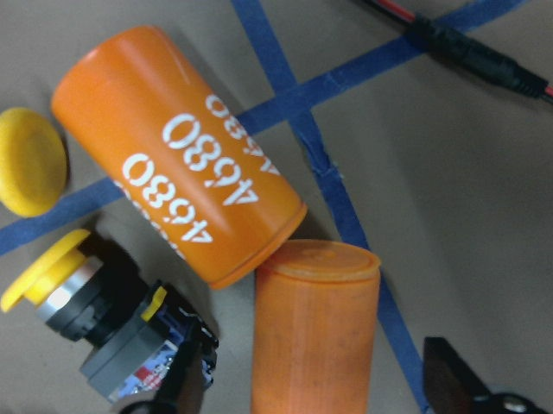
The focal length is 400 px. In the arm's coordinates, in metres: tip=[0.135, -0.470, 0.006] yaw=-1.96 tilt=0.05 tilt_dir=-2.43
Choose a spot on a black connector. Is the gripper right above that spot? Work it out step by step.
Black connector: pixel (496, 68)
Where the gripper would land: (309, 351)
Offset right in the image ≈ 0.076 m
Offset up in the image ≈ 0.109 m
Image right, in the arm's axes = (cos(yaw), sin(yaw)) = (cos(-1.96), sin(-1.96)) = (-0.379, -0.925)
Image up, in the arm's axes = (-sin(yaw), cos(yaw)) = (0.925, -0.379)
Move = offset right × image right + offset up × image up = 0.076 × (-0.379, -0.925) + 0.109 × (0.925, -0.379) = (0.072, -0.112) m
Goal = tip + move = (0.135, -0.470) + (0.072, -0.112) = (0.207, -0.582) m
Distance to move = √(0.072² + (-0.112)²) = 0.133 m
Lined up (within 0.02 m)? 0.133 ≥ 0.02, so no
